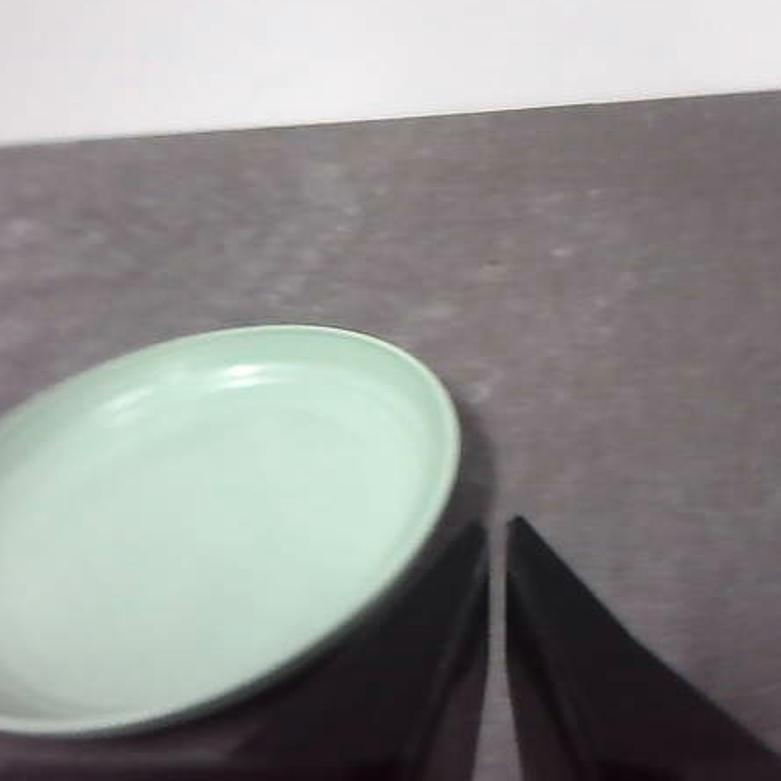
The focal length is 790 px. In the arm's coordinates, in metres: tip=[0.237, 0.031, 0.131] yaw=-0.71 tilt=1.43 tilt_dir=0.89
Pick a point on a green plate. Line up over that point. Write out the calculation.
Green plate: at (179, 527)
Spot straight below the gripper: below the picture
Offset right in the picture ≈ -0.141 m
Offset up in the picture ≈ 0.141 m
Picture right, in the arm's axes = (cos(yaw), sin(yaw)) = (cos(-0.71), sin(-0.71)) = (0.758, -0.652)
Picture up, in the arm's axes = (-sin(yaw), cos(yaw)) = (0.652, 0.758)
Move = offset right · picture right + offset up · picture up = -0.141 · (0.758, -0.652) + 0.141 · (0.652, 0.758) = (-0.015, 0.199) m
New position = tip + move = (0.237, 0.031) + (-0.015, 0.199) = (0.222, 0.230) m
Length of the move = √((-0.015)² + 0.199²) = 0.200 m
Lined up already (within 0.02 m)? 0.200 ≥ 0.02, so no
